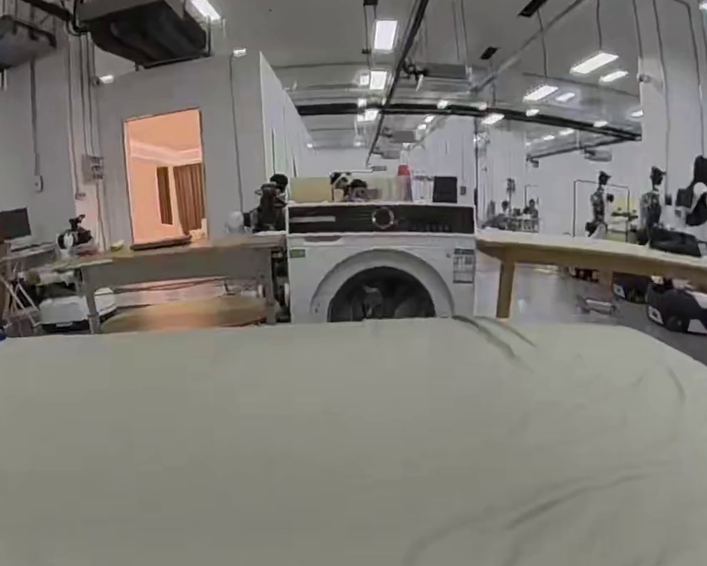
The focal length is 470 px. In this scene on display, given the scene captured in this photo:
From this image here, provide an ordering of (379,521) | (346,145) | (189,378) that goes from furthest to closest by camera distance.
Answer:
(346,145) > (189,378) > (379,521)

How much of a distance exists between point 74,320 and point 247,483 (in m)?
3.840

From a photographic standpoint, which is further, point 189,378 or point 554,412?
point 189,378

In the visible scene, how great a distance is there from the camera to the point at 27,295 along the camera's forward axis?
12.219 feet

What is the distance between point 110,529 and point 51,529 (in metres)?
0.059

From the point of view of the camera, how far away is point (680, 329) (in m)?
3.511

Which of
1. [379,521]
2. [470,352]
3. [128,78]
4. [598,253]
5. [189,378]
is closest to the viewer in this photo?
[379,521]

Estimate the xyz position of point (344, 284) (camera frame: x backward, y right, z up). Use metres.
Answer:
(-1.500, -0.028, -0.003)

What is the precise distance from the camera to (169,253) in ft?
5.044

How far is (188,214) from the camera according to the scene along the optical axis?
652.3 centimetres

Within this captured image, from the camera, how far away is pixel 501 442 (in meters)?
0.495

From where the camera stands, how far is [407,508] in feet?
1.222

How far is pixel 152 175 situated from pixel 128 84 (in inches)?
55.39

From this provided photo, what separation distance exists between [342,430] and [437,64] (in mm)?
8523

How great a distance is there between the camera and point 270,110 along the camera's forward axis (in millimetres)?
6551

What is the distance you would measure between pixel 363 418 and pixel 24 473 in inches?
16.07

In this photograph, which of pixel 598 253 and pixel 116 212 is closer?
pixel 598 253

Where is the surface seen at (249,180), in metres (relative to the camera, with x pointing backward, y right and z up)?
(-6.245, -1.337, 1.416)

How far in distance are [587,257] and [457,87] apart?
744.0 cm

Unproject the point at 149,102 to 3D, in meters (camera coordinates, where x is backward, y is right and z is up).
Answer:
(-6.002, -2.671, 2.663)

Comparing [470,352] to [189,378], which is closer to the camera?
[189,378]

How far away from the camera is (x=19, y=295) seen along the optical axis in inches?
152.59

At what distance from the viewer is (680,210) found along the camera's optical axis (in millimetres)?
3706
